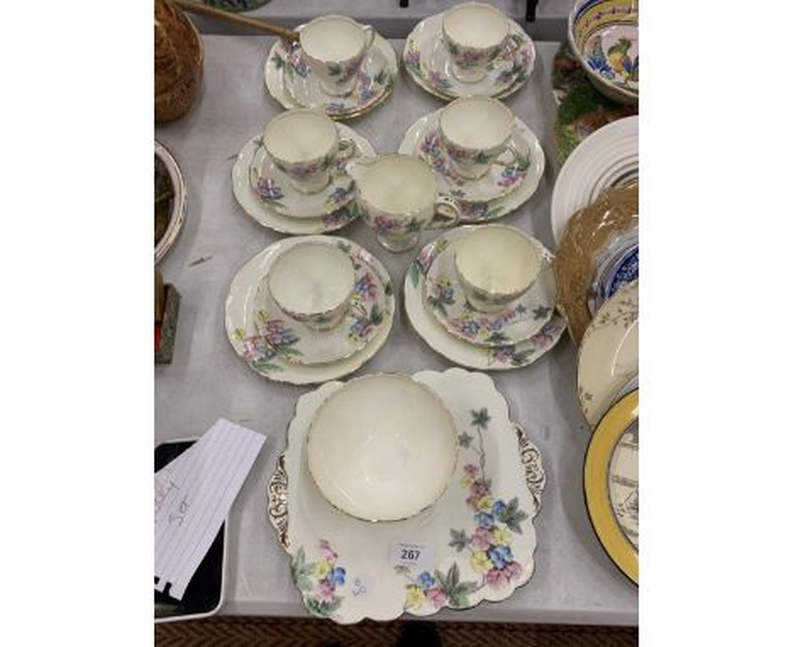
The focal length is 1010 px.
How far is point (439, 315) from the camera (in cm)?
94.6
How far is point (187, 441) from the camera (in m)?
0.91
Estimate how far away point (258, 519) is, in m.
0.89
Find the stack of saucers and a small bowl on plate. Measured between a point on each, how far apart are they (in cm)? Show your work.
Stack of saucers: at (309, 309), depth ~ 94.8 cm
Small bowl on plate: at (382, 447), depth ~ 89.1 cm
Difference in the image plane ~ 14.1 cm
Depth difference = 94.8 - 89.1 = 5.7 cm
Total distance = sqrt(difference in the image plane**2 + depth difference**2) = sqrt(14.1**2 + 5.7**2) = 15.2 cm
